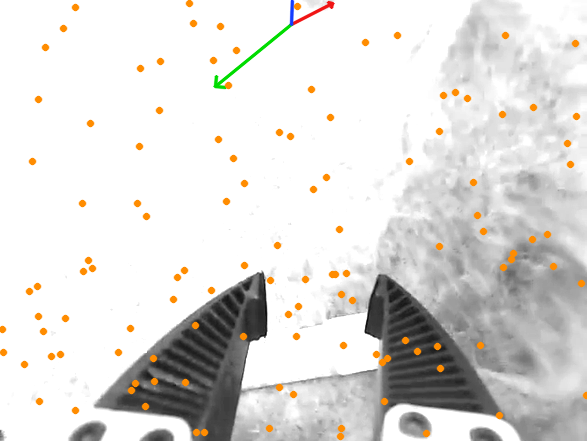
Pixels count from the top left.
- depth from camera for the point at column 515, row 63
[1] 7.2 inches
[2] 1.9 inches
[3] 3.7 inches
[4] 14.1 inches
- 1
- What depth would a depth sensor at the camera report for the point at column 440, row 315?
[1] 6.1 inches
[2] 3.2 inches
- 1
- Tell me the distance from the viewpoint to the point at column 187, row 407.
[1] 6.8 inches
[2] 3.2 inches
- 2
